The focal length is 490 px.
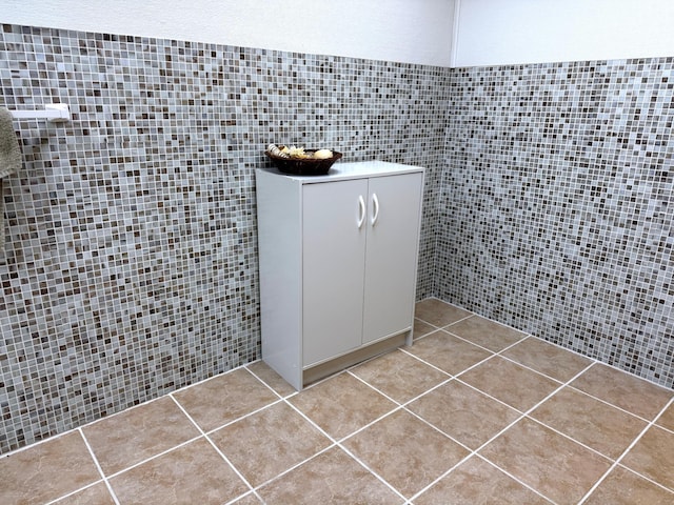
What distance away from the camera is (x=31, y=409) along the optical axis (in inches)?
72.4

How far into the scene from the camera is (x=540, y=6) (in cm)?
247

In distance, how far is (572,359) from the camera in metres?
2.55

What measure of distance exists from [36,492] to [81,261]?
0.80 m

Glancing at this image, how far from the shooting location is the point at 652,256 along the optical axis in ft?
7.47

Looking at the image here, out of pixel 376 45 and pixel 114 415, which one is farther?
pixel 376 45

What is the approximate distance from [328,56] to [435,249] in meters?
1.45

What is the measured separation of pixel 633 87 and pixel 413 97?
3.54 ft

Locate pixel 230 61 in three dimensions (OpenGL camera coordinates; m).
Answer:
(-0.44, 0.79, -2.03)

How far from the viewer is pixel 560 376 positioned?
2.38 metres

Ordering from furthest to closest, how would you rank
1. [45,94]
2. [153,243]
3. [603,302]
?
[603,302] > [153,243] > [45,94]

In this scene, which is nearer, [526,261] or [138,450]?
[138,450]

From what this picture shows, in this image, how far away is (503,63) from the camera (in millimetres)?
2678

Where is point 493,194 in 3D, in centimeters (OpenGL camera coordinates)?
(91, 34, -284)

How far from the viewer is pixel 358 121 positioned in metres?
2.56

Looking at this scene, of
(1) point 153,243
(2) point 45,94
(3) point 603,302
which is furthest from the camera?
(3) point 603,302

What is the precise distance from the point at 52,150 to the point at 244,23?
3.02 ft

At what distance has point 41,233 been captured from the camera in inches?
68.3

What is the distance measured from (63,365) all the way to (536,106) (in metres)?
2.51

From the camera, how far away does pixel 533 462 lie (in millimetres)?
1807

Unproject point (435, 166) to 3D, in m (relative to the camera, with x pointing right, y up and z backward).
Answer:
(0.61, 0.54, -3.05)

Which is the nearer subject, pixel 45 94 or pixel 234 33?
pixel 45 94

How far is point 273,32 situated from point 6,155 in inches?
46.2
